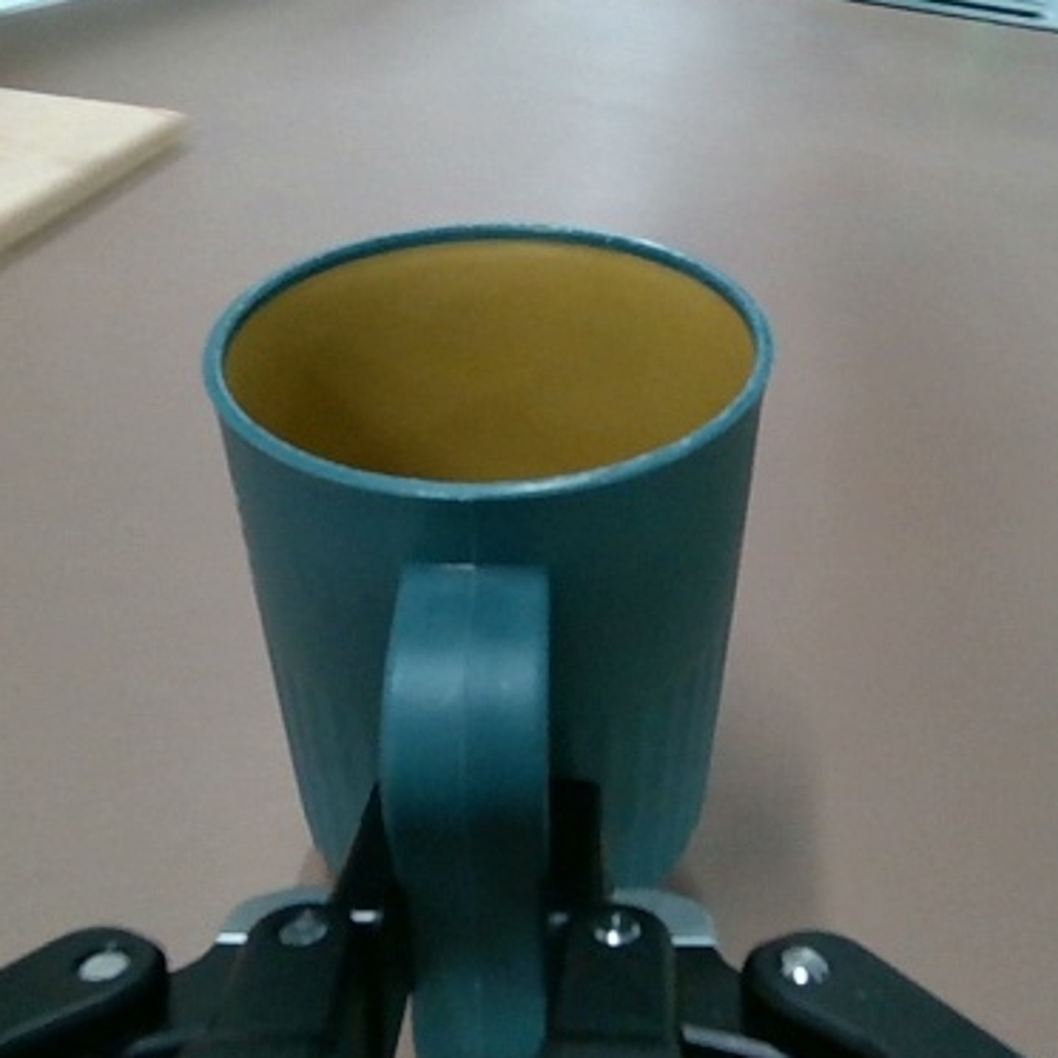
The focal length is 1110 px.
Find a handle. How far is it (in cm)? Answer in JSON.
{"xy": [465, 720], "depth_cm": 10.9}
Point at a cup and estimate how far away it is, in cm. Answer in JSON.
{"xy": [490, 428], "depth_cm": 18.6}
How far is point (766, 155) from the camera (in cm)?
67.5
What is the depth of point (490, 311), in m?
0.178
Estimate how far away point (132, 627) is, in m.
0.256
